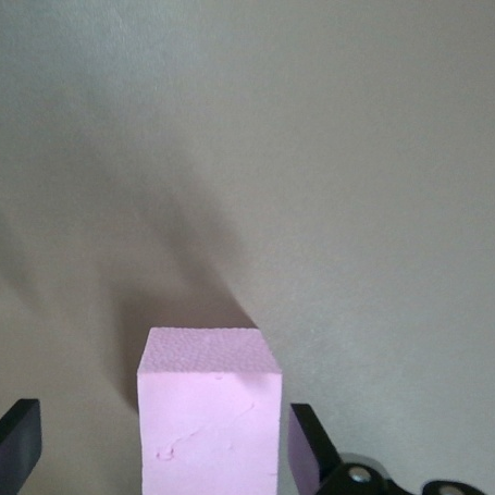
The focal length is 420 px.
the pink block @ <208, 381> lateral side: Right.
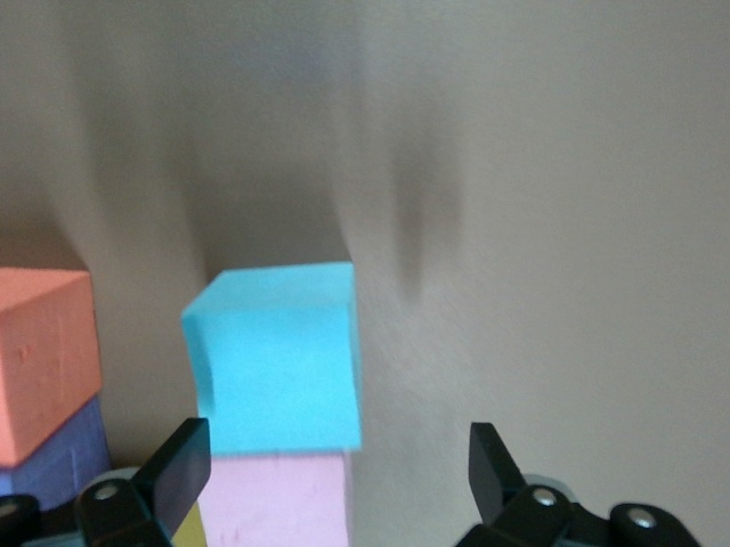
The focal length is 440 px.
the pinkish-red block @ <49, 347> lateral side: Left.
